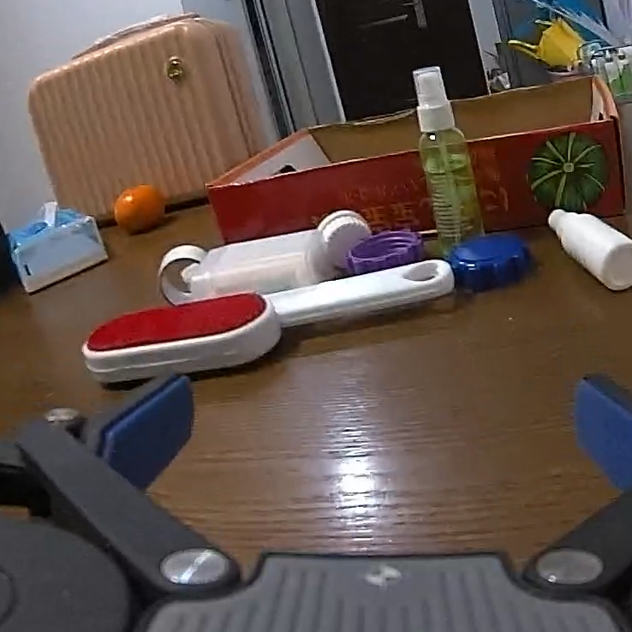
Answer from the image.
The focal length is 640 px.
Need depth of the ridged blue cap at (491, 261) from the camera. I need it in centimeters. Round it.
38 cm
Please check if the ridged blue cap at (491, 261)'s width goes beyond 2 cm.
yes
